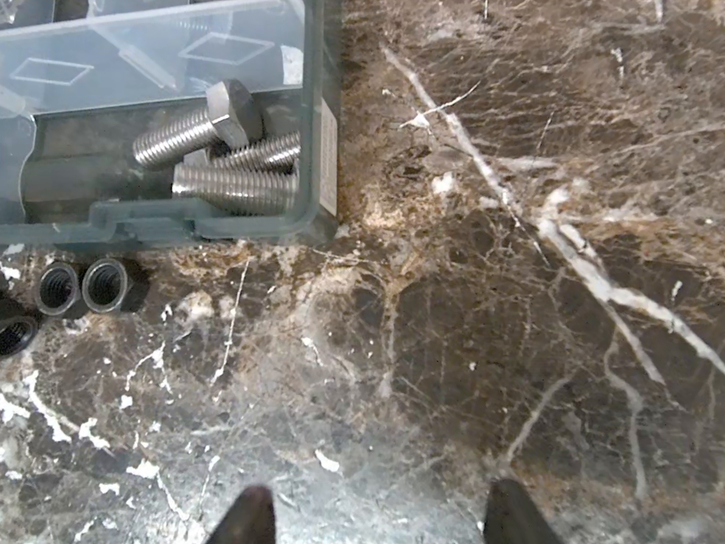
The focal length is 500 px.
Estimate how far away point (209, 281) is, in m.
0.201
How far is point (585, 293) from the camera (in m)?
0.173
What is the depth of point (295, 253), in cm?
19.7
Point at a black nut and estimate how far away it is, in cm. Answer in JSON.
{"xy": [114, 281], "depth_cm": 20.6}
